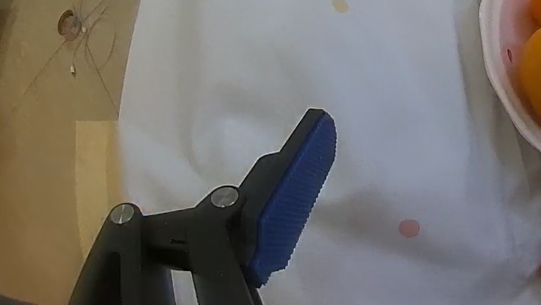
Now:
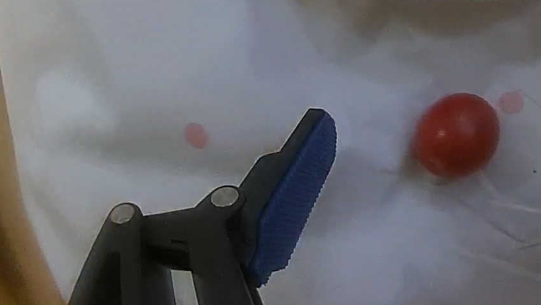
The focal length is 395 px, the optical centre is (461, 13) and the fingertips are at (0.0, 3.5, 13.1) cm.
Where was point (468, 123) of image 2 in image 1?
out of view
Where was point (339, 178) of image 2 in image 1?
[493, 276]
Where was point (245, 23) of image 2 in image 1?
[463, 162]
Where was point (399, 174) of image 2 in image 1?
[529, 281]
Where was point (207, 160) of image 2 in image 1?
[411, 247]
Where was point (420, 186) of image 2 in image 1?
[538, 292]
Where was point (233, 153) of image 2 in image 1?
[433, 247]
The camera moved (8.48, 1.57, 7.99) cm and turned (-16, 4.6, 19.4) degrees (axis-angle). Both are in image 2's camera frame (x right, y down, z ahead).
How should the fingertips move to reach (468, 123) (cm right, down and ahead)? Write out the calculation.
Match in image 1: out of view, so can't triangulate
Depth by eye: about 13.3 cm
Right of the camera = (x - centre x) * depth / focal length = (468 - 461) * 13.3 / 395 = 0.2 cm
Down from the camera = (y - centre y) * depth / focal length = (123 - 13) * 13.3 / 395 = 3.7 cm
From the fingertips = (right, down, depth) - fingertips = (0.2, 3.7, 13.3) - (0.0, 3.5, 13.1) = (0.2, 0.2, 0.2) cm
Between the fingers? yes
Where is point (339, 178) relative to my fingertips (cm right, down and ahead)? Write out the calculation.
Match in image 1: (493, 276)
Lens distortion: too large to triangulate
Depth by eye: about 13.3 cm
Right of the camera: about -4.6 cm
Down from the camera: about 6.1 cm
From the fingertips = (right, down, depth) - fingertips = (-4.6, 6.1, 13.3) - (0.0, 3.5, 13.1) = (-4.6, 2.6, 0.2) cm
Between the fingers? no
